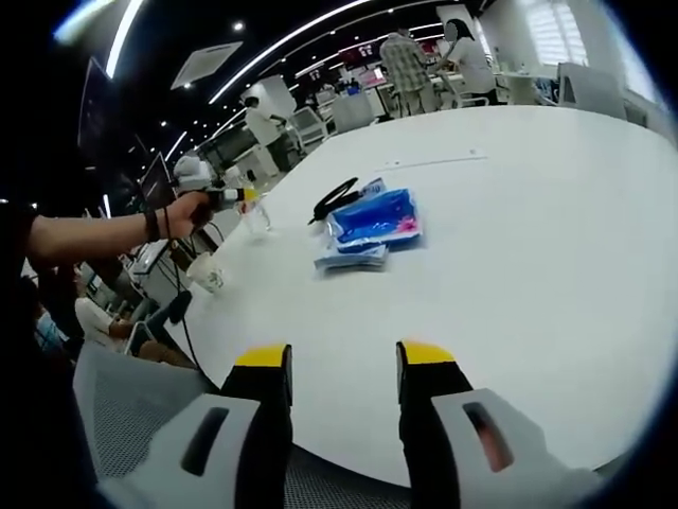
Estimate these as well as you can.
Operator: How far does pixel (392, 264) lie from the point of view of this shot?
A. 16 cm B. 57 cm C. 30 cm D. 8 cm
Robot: C
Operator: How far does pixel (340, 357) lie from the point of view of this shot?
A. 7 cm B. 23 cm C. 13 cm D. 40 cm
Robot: B
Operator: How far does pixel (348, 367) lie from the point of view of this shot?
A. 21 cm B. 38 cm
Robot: A
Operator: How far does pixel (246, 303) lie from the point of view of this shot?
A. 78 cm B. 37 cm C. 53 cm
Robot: B
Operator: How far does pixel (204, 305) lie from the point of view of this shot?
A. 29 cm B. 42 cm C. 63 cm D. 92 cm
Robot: B
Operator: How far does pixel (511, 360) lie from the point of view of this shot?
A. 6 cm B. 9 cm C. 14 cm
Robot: C
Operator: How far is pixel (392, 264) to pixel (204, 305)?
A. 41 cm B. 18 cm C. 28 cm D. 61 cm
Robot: A
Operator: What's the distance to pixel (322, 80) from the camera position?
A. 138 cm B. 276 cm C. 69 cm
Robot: B
